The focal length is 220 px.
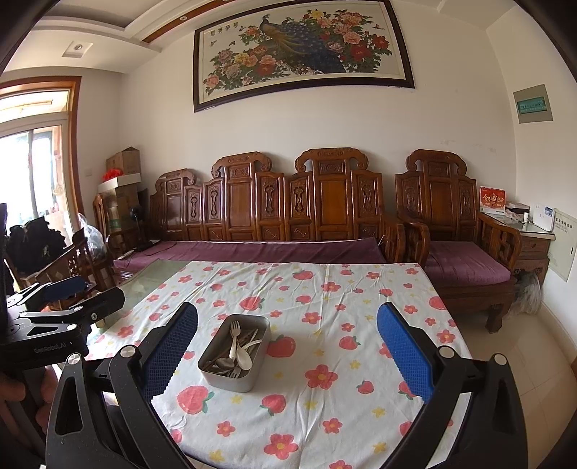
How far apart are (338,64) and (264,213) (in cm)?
129.7

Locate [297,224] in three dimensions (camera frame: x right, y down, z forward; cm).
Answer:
(7.2, -13.7, 158.4)

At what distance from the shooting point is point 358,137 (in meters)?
1.40

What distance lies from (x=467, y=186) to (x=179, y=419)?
6.424 ft

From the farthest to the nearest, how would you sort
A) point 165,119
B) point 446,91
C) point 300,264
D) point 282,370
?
point 165,119, point 446,91, point 300,264, point 282,370

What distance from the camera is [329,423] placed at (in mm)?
300

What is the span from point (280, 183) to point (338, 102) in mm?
755

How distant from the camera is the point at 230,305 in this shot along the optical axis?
0.70m

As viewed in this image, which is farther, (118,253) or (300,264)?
(118,253)

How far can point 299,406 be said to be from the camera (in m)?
0.35

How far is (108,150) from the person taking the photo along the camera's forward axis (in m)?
1.77

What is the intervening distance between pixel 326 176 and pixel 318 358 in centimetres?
128.1

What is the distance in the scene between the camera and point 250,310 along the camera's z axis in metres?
0.67

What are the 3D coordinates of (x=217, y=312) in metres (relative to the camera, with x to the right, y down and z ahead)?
(-0.224, 0.223, 0.665)

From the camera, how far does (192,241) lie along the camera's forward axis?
1.80 m

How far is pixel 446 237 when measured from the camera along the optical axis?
129.4 centimetres

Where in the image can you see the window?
[32, 173]

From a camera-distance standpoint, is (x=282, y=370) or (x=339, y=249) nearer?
(x=282, y=370)
